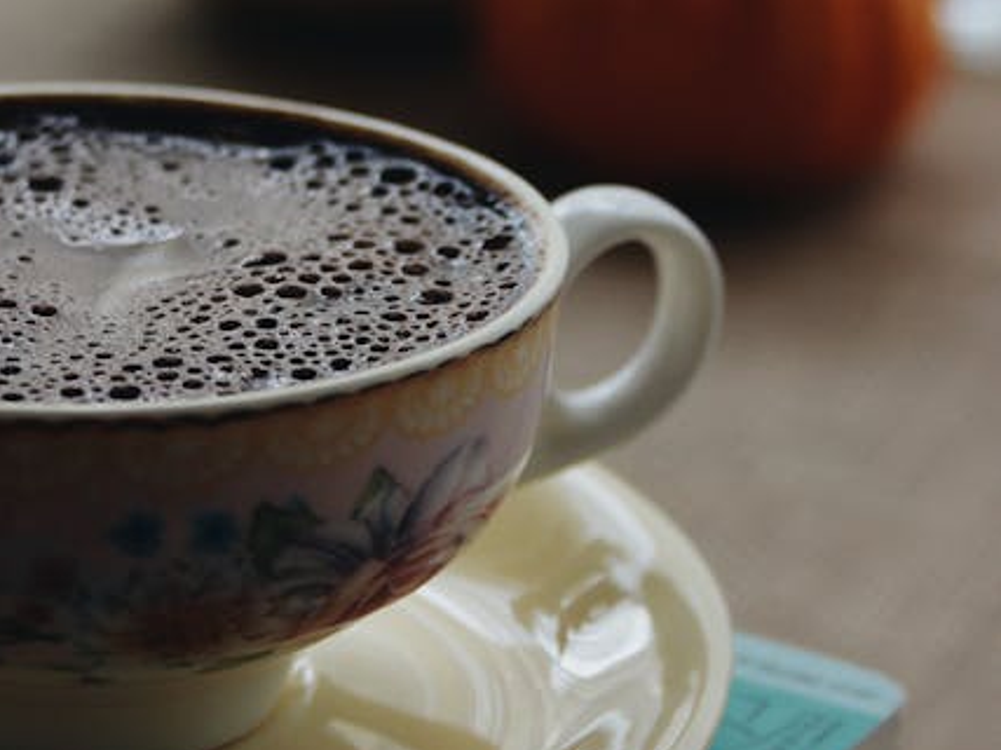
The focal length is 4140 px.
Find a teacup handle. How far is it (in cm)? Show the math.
Position in the image: (662, 338)
Edge pixels: (596, 453), (664, 202)
Size in pixels = sqrt((664 - 596)^2 + (453 - 202)^2) = 260 px
True size: about 2.8 cm
Distance = focal length * true size / size in pixels = 4140 * 2.8 / 260 = 44.6 cm
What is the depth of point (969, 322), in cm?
71.8
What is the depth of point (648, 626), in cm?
44.2
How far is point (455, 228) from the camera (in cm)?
43.4
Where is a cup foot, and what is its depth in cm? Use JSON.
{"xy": [90, 716], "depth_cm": 42.1}
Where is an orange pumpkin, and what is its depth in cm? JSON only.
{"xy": [713, 10], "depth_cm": 76.3}
